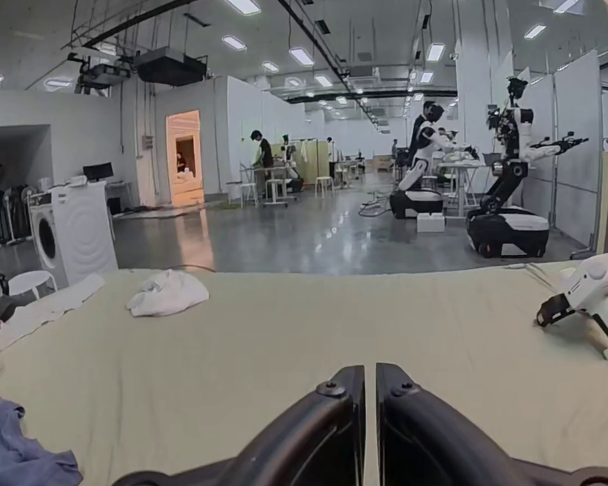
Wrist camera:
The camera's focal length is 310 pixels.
At what distance from the camera does the spot at pixel x=237, y=239 appear (meters)? Answer: 3.78 m
what is distance of the spot at pixel x=320, y=122 to the camera
Give it in meters. Answer: 7.28 m
How far is the spot at pixel x=567, y=122 from me, looking through this camera (meters)? Answer: 2.07 m
What's the range from the camera to the spot at pixel x=445, y=395 (meters)? Answer: 0.41 m
Give the depth of the spot at pixel x=571, y=221 relative to the camera. Give it in meters. Answer: 2.22 m
How far away does the spot at pixel x=217, y=215 sit from the point where this was shot (meters)? Answer: 5.52 m
What depth does the camera see the spot at pixel x=538, y=148 at (meters)? Answer: 1.86 m
In three-dimensional space, how far apart are the spot at pixel x=217, y=215 and the spot at pixel x=567, y=122 (meters)? Answer: 5.31 m
